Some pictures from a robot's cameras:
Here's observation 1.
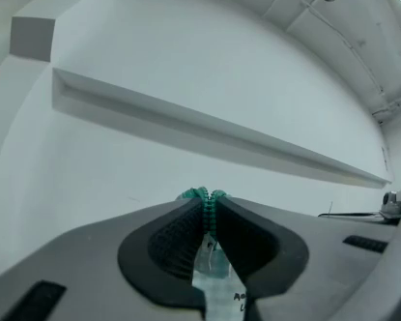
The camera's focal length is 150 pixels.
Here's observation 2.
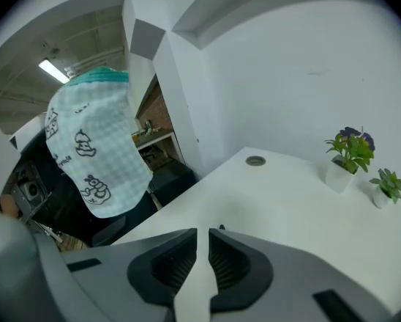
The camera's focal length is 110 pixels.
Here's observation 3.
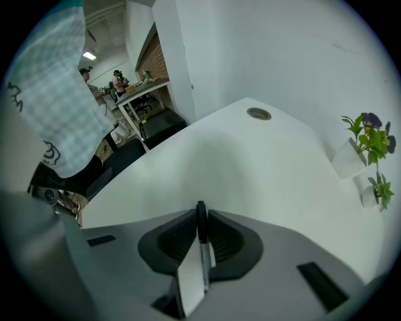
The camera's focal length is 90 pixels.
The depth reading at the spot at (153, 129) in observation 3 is 31.1 inches.
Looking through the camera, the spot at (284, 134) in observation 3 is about 6.7 inches away.
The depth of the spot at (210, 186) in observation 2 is 12.2 inches.
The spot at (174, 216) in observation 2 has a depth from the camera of 9.7 inches.
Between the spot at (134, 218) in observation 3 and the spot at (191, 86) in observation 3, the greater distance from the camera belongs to the spot at (191, 86) in observation 3.
